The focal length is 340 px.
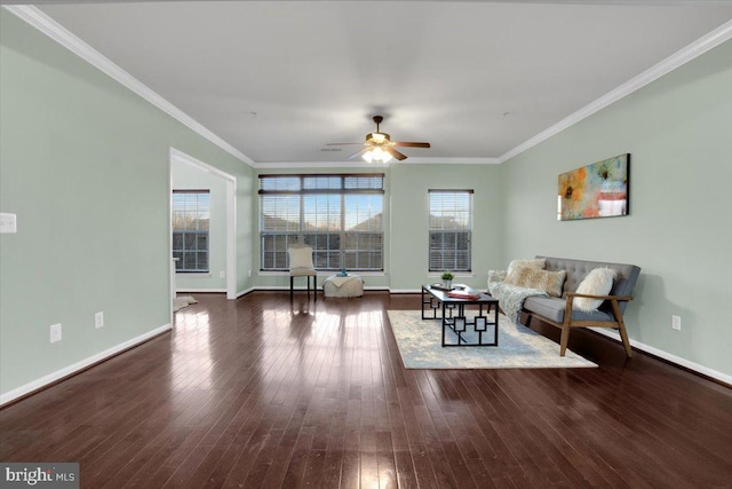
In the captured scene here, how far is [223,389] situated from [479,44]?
343cm

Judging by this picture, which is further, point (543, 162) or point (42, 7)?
point (543, 162)

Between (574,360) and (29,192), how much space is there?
4686mm

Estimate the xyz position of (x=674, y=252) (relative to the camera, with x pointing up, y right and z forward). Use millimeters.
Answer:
(-73, 2825, 3146)

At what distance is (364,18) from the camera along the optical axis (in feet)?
8.29

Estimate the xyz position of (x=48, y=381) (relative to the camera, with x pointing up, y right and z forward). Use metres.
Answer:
(-1.05, -2.43, 2.63)

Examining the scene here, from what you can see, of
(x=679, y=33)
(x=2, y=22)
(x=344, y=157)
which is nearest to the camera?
(x=2, y=22)

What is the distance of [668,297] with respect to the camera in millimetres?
3195

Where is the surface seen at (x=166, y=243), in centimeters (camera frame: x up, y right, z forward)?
(1, -245, 421)

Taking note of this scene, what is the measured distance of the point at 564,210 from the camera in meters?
4.75

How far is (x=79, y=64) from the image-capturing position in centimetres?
290

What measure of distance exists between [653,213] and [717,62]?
1305 mm

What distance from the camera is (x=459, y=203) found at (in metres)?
7.12

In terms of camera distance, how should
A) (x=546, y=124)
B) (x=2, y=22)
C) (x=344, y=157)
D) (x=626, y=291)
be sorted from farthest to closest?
(x=344, y=157)
(x=546, y=124)
(x=626, y=291)
(x=2, y=22)

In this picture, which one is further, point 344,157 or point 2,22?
point 344,157

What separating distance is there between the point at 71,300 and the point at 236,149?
158 inches

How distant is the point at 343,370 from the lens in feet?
9.75

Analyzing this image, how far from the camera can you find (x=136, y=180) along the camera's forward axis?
366 cm

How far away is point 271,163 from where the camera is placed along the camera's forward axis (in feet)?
23.7

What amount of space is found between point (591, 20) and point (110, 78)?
4.14m

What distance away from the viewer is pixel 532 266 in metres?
4.84

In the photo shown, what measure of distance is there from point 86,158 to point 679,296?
5.40 meters
